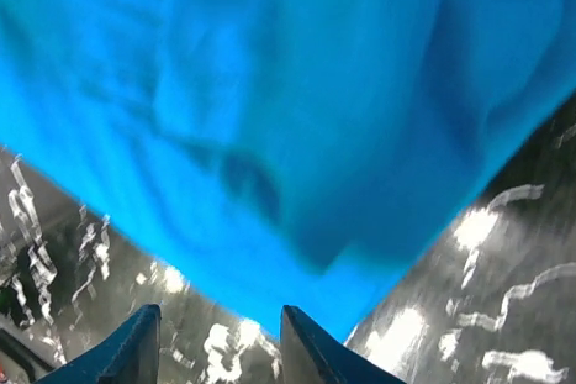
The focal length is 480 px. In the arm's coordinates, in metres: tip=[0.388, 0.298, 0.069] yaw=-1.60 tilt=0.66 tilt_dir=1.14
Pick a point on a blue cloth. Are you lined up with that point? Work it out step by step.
Blue cloth: pixel (281, 116)
Spot straight below the gripper: (276, 258)
Gap right in the picture ≈ 0.012 m
Gap up in the picture ≈ 0.061 m
Picture right, in the arm's axes = (cos(yaw), sin(yaw)) = (cos(-1.60), sin(-1.60)) = (-0.029, -1.000)
Picture up, in the arm's axes = (-sin(yaw), cos(yaw)) = (1.000, -0.029)
Move = gap right × picture right + gap up × picture up = 0.012 × (-0.029, -1.000) + 0.061 × (1.000, -0.029) = (0.061, -0.014) m
Goal = tip + move = (0.388, 0.298) + (0.061, -0.014) = (0.449, 0.284) m
Length of the move = √(0.061² + (-0.014)²) = 0.063 m
Lined up (within 0.02 m)? 0.063 ≥ 0.02, so no
